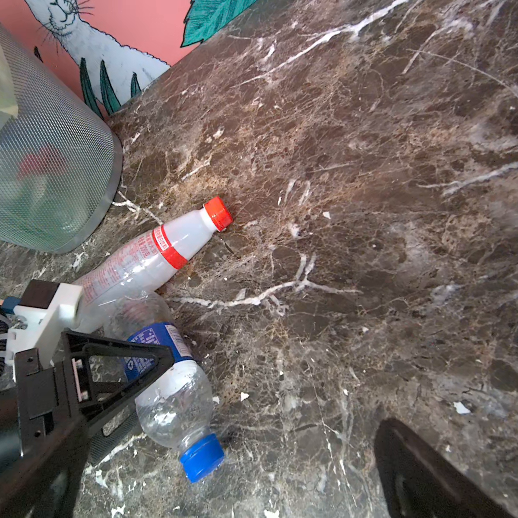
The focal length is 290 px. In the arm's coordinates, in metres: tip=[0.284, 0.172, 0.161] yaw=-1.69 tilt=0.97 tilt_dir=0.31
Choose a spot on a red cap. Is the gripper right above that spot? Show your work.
Red cap: pixel (217, 211)
Where the gripper would land: (331, 411)
Gap right in the picture ≈ -0.078 m
Gap up in the picture ≈ 0.166 m
Picture right, in the arm's axes = (cos(yaw), sin(yaw)) = (cos(-1.69), sin(-1.69)) = (-0.119, -0.993)
Picture up, in the arm's axes = (-sin(yaw), cos(yaw)) = (0.993, -0.119)
Move = gap right * picture right + gap up * picture up = -0.078 * (-0.119, -0.993) + 0.166 * (0.993, -0.119) = (0.174, 0.058) m
Goal = tip + move = (0.284, 0.172) + (0.174, 0.058) = (0.458, 0.230) m
Distance to move = sqrt(0.174^2 + 0.058^2) = 0.183 m
Lined up (within 0.02 m)? 0.183 >= 0.02, so no
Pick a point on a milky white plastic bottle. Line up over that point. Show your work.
Milky white plastic bottle: pixel (136, 270)
Where the gripper would land: (331, 411)
Gap right in the picture ≈ -0.158 m
Gap up in the picture ≈ 0.116 m
Picture right, in the arm's axes = (cos(yaw), sin(yaw)) = (cos(-1.69), sin(-1.69)) = (-0.119, -0.993)
Picture up, in the arm's axes = (-sin(yaw), cos(yaw)) = (0.993, -0.119)
Move = gap right * picture right + gap up * picture up = -0.158 * (-0.119, -0.993) + 0.116 * (0.993, -0.119) = (0.134, 0.143) m
Goal = tip + move = (0.284, 0.172) + (0.134, 0.143) = (0.418, 0.315) m
Distance to move = sqrt(0.134^2 + 0.143^2) = 0.196 m
Lined up before the move (within 0.02 m)? 0.196 >= 0.02, so no
